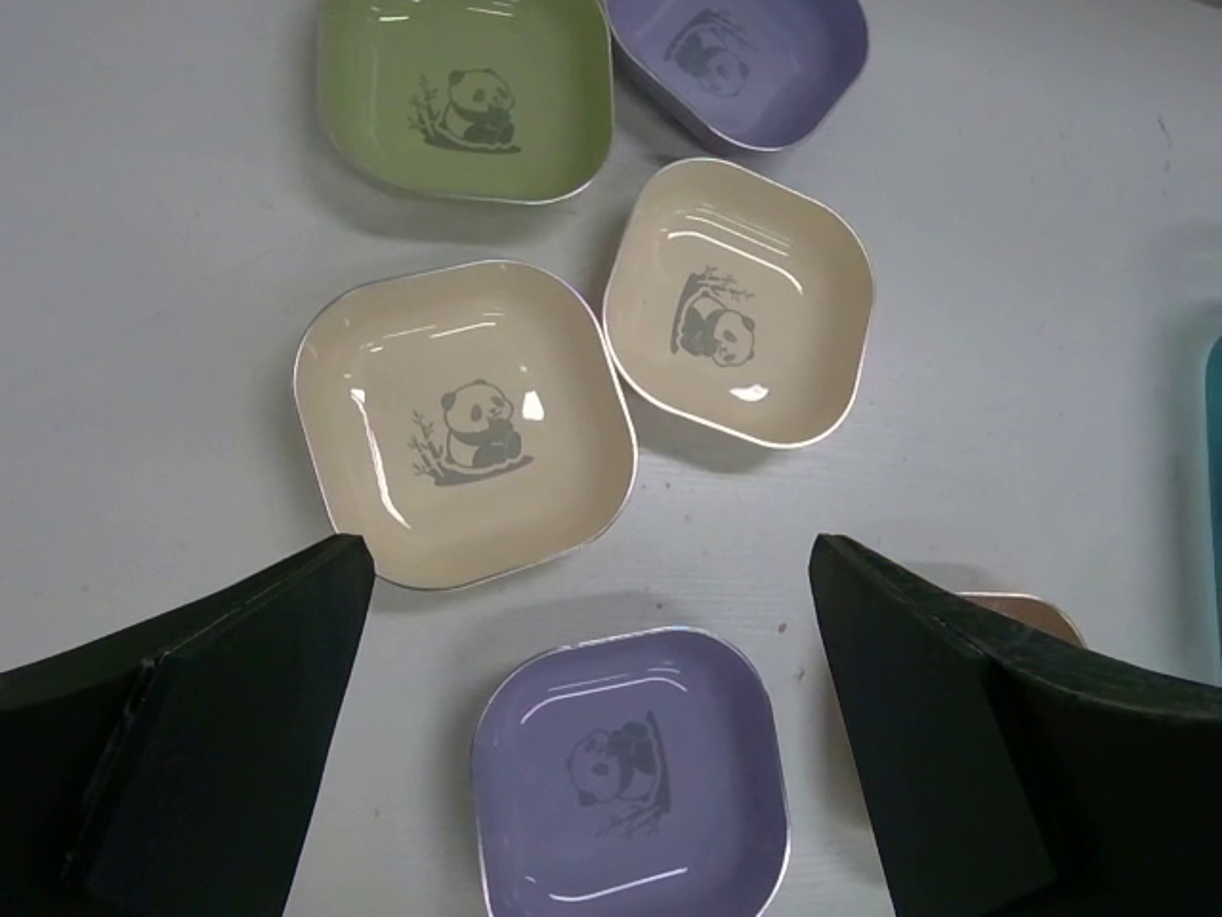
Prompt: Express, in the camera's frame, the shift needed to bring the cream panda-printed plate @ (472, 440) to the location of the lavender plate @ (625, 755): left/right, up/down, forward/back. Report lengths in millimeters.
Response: right by 75, then down by 154, then back by 6

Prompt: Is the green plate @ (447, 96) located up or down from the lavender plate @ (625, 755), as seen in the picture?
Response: up

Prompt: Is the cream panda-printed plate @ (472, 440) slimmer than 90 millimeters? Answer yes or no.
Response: No.

